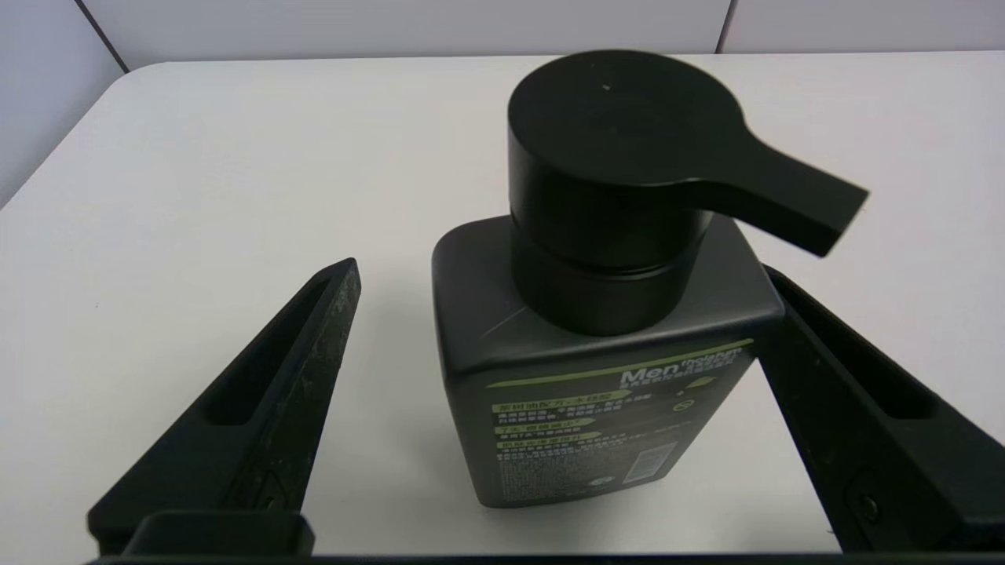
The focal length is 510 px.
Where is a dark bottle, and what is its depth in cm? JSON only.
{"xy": [608, 307], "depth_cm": 8.1}
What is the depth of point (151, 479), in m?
0.07
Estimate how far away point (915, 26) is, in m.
0.31
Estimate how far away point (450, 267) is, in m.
0.10
